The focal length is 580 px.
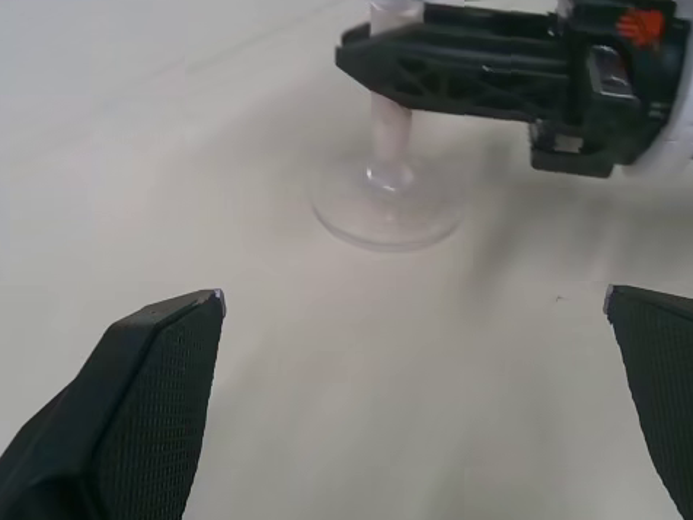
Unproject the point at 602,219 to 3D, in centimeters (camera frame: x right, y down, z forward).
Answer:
(10.9, -1.7, 24.1)

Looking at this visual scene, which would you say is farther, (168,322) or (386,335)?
(386,335)

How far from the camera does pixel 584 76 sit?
6.16 inches

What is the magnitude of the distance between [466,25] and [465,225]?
8.7 centimetres

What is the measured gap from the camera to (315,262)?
213 mm

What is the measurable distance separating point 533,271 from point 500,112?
72mm

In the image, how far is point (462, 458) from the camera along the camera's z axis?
0.537 feet

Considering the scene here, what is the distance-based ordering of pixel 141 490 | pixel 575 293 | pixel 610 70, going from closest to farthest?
pixel 141 490 < pixel 610 70 < pixel 575 293

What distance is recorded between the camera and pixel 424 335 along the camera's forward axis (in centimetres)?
19.4

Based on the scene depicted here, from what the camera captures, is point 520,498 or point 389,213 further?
point 389,213

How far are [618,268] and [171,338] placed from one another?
0.641ft

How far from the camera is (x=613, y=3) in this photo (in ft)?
0.523

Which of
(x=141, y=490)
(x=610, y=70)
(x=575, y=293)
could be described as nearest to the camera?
(x=141, y=490)

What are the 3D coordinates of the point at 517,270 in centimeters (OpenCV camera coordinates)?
(6.6, 0.4, 21.9)

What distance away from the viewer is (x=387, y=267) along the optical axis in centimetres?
21.4

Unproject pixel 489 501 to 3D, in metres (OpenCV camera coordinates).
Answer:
(0.039, 0.067, 0.156)

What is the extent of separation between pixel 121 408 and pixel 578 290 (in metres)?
0.186

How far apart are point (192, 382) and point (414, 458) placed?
95mm

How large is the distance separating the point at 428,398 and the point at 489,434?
2.1cm

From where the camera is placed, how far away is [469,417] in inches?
6.78

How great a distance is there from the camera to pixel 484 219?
0.237 m

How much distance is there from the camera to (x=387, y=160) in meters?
0.232
